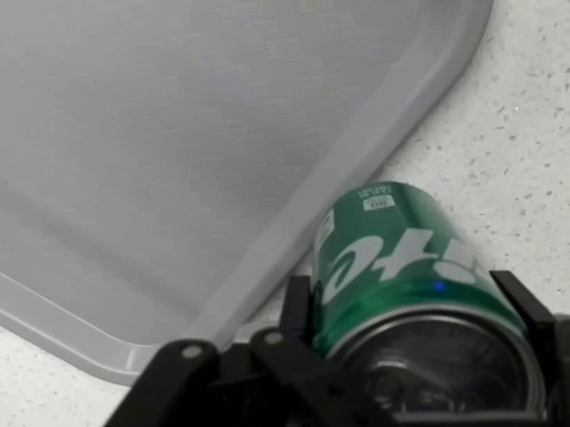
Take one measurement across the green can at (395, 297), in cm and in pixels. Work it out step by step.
Actual size ≈ 5.1 cm
Endpoints: (315, 300), (503, 295)
Size in pixels = √((503 - 315)² + (300 - 295)²) = 188 px
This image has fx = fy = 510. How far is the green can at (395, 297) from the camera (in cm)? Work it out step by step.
Distance = focal length · actual size / size in pixels = 510 · 5.1 / 188 = 13.8 cm
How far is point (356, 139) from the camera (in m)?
0.234
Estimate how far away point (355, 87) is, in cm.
22.9
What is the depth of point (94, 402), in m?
0.337
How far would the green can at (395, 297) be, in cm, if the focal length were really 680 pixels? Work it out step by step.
Distance = focal length · actual size / size in pixels = 680 · 5.1 / 188 = 18.4 cm
